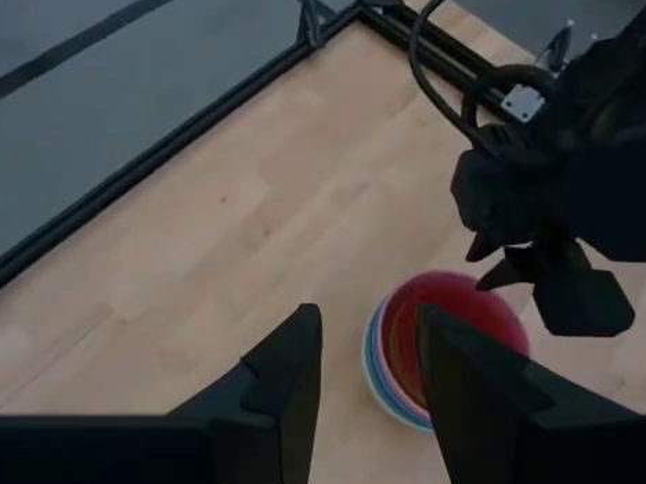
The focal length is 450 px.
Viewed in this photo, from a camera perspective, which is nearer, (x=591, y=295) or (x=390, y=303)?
(x=591, y=295)

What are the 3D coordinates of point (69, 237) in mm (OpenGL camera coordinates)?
(-290, 5, -515)

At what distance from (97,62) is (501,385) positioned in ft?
6.388

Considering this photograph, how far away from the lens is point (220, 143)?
1.987 feet

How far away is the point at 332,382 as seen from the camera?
0.493 metres

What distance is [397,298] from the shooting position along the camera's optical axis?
45.0cm

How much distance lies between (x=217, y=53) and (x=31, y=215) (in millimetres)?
924

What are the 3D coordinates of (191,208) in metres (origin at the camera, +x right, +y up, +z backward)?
(-0.162, 0.042, -0.557)

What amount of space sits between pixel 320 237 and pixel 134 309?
23.1cm

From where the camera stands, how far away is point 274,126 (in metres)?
0.634

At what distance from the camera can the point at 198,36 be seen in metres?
1.816

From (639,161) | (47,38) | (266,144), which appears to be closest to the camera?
(639,161)

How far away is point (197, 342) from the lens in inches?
19.19

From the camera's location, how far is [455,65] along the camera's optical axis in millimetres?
736

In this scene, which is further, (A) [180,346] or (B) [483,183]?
(A) [180,346]

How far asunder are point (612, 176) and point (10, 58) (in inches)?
77.59

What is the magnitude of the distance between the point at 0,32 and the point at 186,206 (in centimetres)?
164.2

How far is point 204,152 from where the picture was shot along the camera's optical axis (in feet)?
1.950

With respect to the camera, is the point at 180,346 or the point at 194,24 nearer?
the point at 180,346

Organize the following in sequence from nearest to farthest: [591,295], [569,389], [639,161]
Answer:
[569,389] → [639,161] → [591,295]

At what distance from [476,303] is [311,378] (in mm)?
411

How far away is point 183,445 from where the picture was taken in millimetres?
35

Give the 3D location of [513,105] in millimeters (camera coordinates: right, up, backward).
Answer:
(302, 215, -701)
